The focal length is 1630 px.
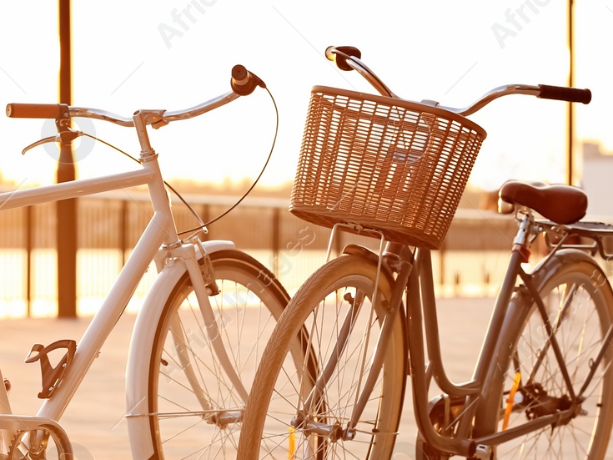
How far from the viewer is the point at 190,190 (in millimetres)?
16312

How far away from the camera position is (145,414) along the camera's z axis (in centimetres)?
364

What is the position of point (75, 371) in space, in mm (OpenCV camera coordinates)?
(-514, 313, 3609)

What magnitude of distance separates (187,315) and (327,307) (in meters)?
0.34

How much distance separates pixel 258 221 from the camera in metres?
19.8

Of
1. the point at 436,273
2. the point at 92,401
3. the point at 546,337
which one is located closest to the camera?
the point at 546,337

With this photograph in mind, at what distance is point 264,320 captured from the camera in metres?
4.28

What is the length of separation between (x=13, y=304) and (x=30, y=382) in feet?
21.7

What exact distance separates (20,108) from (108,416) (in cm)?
429

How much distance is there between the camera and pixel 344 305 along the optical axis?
386 cm

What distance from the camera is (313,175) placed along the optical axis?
12.3ft

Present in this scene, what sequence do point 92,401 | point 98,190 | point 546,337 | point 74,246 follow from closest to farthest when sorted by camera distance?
point 98,190 < point 546,337 < point 92,401 < point 74,246

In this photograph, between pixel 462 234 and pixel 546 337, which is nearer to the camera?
pixel 546 337

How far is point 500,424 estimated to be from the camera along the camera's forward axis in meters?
4.34

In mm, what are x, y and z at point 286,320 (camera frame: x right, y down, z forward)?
(-45, 202, 3633)

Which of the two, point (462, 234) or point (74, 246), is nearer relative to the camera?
point (74, 246)

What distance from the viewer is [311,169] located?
148 inches

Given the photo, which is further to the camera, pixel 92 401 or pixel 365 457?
pixel 92 401

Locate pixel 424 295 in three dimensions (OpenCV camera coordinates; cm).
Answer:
(29, 16, 406)

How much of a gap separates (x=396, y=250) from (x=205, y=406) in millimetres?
598

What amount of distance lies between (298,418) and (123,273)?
538 mm

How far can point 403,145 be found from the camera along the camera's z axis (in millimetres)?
3744

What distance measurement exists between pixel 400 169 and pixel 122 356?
302 inches
